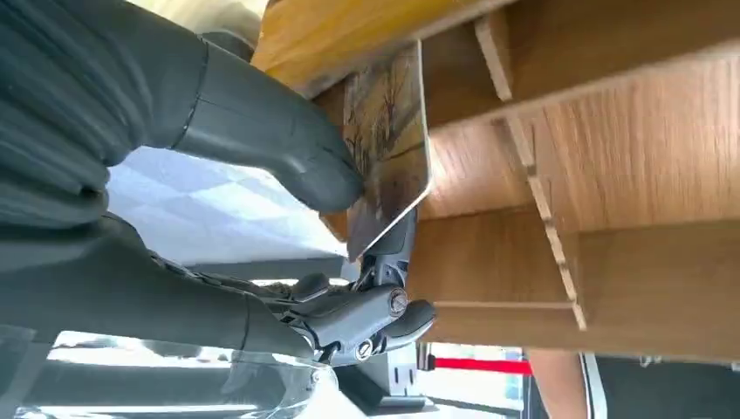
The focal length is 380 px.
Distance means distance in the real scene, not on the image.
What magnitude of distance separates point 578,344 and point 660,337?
36 millimetres

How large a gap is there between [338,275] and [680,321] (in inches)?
131.50

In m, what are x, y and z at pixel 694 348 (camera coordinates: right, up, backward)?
(0.152, -0.064, -0.176)

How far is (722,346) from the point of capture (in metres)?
0.171

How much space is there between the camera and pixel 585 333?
20.2 centimetres

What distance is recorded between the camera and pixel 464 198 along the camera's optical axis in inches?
9.01

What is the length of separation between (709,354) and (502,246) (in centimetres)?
10.3

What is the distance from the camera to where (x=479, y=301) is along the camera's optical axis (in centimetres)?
21.2

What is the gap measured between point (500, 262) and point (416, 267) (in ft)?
0.173

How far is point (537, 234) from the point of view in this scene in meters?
0.212

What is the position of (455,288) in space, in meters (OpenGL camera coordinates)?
(0.050, -0.045, -0.223)

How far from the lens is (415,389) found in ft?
4.363

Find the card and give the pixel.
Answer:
(388, 148)

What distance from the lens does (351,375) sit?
4.108 ft

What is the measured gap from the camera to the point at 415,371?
1371 millimetres
